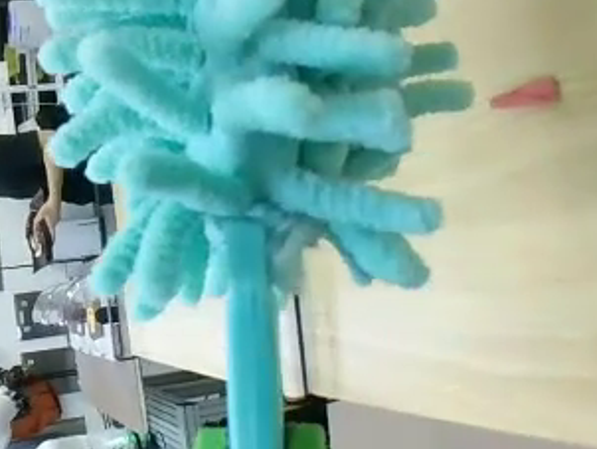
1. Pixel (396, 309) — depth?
The camera is 30.9 cm from pixel (396, 309).
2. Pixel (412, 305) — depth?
The camera is 29.9 cm from pixel (412, 305).
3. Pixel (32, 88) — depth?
The camera is 476.1 cm from pixel (32, 88).
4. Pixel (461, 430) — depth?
The camera is 79.3 cm from pixel (461, 430).
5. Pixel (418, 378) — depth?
The camera is 29.7 cm from pixel (418, 378).
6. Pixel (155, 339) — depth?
The camera is 65.3 cm from pixel (155, 339).
